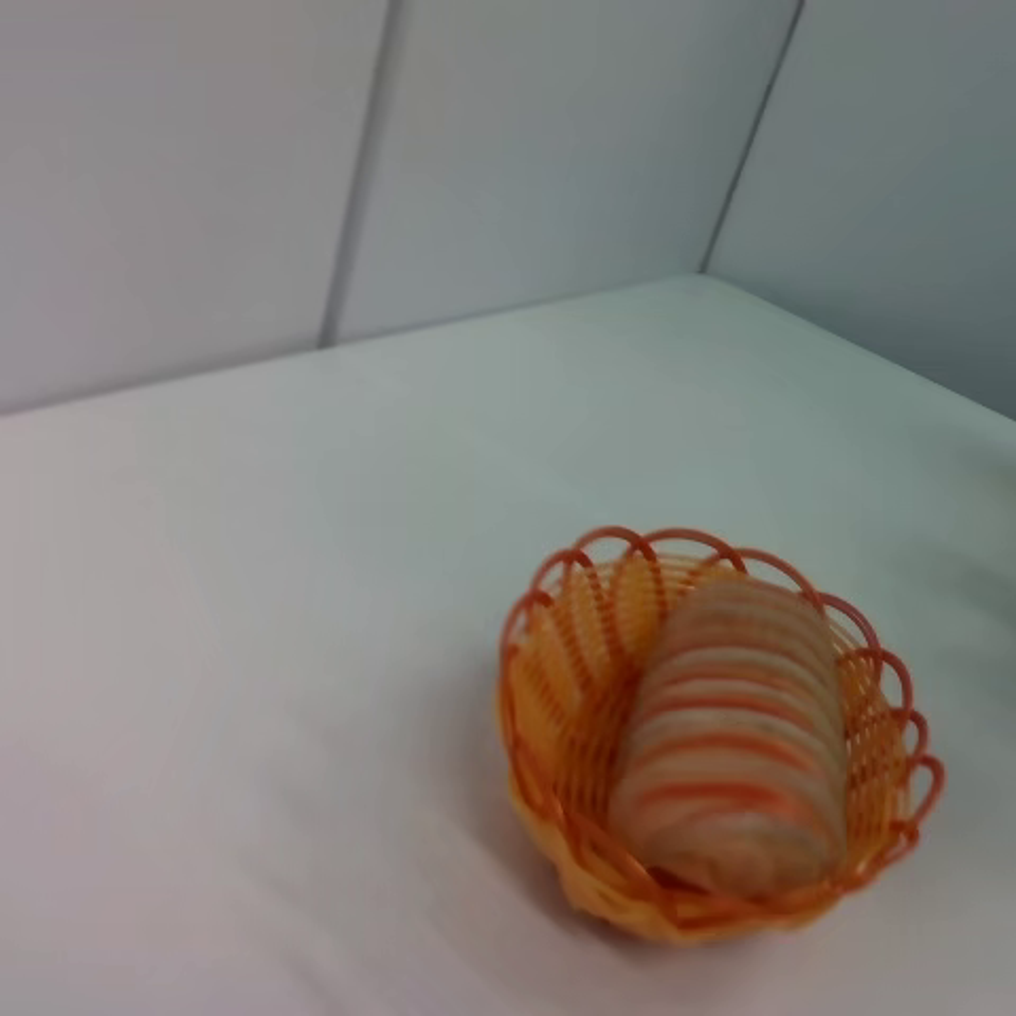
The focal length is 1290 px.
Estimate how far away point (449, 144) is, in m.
0.626
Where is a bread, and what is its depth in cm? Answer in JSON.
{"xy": [731, 731], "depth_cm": 34.7}
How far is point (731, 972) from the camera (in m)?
0.352
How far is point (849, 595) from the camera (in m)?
0.572
